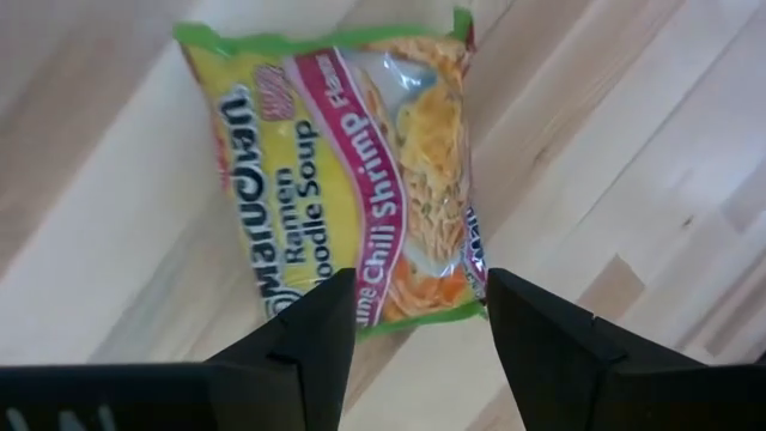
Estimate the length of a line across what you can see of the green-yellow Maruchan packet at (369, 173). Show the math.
Physical size: about 9.9 cm
Edges: (223, 182), (468, 167)
Size in pixels = sqrt((468 - 223)^2 + (182 - 167)^2) = 245 px
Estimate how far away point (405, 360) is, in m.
0.231
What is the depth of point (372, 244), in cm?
15.5
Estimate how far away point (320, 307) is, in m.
0.080
